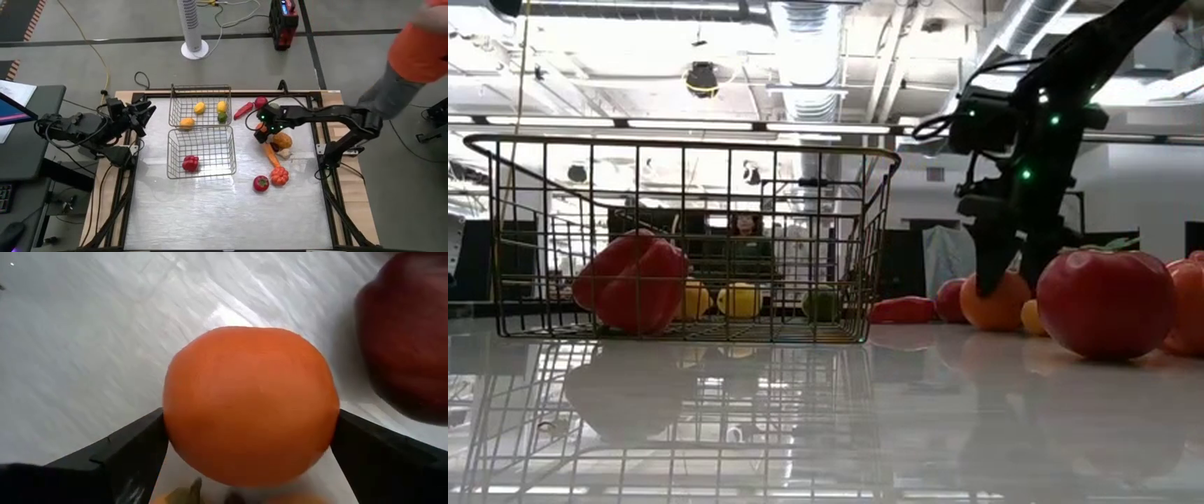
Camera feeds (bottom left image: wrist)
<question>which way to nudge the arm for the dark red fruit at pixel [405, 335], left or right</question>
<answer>right</answer>
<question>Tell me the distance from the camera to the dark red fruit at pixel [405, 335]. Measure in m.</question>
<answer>approximately 0.095m</answer>
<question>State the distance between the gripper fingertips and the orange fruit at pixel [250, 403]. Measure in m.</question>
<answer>approximately 0.031m</answer>
